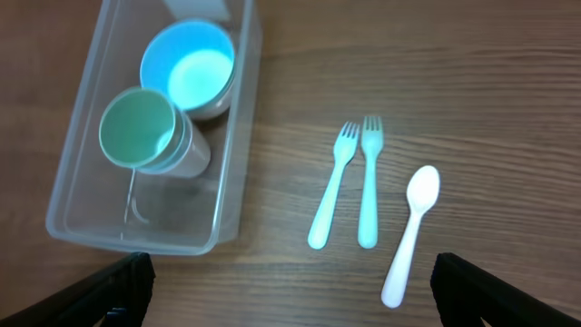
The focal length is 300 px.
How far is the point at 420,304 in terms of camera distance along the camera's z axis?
31.2 cm

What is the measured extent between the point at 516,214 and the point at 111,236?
47.4 cm

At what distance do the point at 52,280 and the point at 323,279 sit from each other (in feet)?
1.18

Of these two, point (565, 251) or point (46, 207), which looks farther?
point (46, 207)

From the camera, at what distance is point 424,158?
34.7 cm

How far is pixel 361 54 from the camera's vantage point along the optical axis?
1.283 feet

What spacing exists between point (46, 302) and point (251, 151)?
12.80 inches

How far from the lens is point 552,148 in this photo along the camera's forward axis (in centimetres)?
32.7

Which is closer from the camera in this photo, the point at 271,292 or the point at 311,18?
the point at 271,292

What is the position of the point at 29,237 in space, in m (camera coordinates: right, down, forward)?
(-0.362, 0.106, 0.408)

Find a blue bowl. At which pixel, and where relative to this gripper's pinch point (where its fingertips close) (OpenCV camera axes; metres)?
(189, 71), offset (-0.136, -0.160, 0.309)

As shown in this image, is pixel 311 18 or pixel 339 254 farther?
pixel 311 18

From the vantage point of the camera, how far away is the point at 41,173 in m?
0.43

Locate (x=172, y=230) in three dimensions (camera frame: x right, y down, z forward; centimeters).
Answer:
(-14.9, 8.8, 37.7)

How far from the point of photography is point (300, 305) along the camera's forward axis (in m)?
0.33

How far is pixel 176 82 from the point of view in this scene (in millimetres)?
401

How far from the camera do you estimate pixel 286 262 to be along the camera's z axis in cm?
34.5

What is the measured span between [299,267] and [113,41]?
1.164 ft
